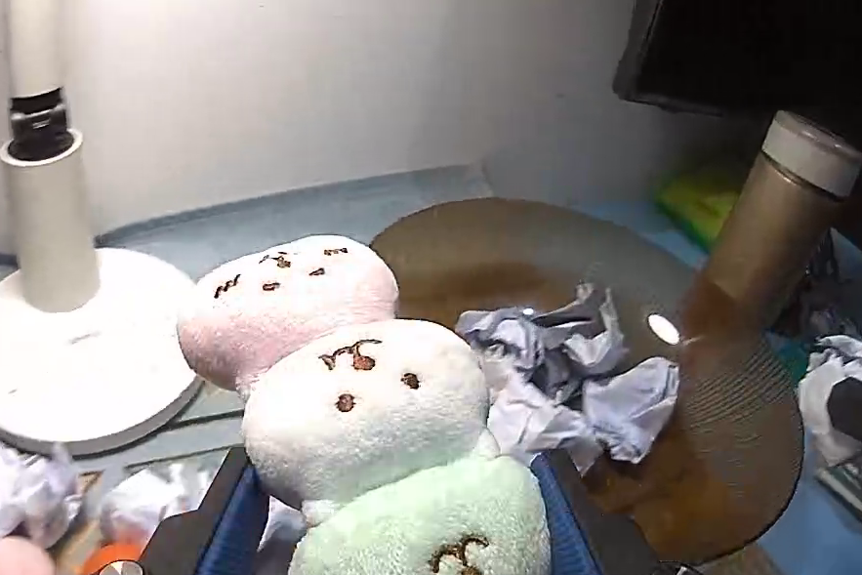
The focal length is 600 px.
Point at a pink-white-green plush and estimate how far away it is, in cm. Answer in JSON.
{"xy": [256, 308], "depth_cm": 13.2}
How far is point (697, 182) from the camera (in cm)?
57.6
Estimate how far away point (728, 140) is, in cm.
61.1
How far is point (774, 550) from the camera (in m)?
0.291
